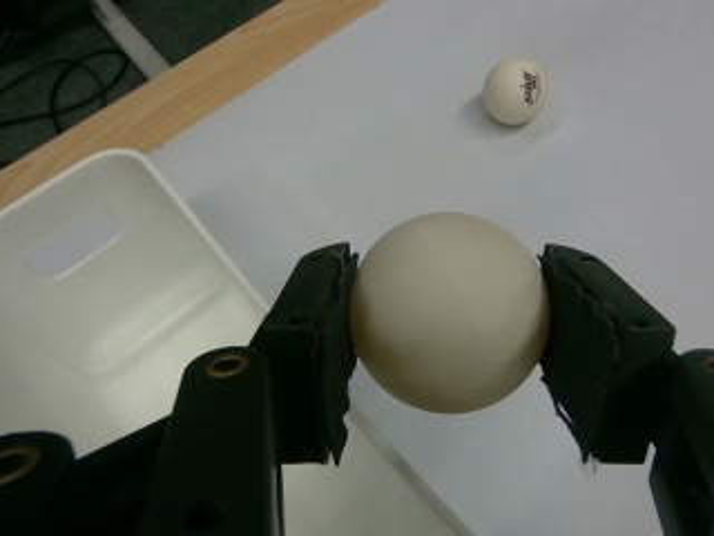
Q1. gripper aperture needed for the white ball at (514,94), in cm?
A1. 3.9

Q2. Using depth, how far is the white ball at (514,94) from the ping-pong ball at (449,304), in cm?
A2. 23.9

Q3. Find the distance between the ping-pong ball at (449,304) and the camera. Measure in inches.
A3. 3.4

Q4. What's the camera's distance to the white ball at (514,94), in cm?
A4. 28.9

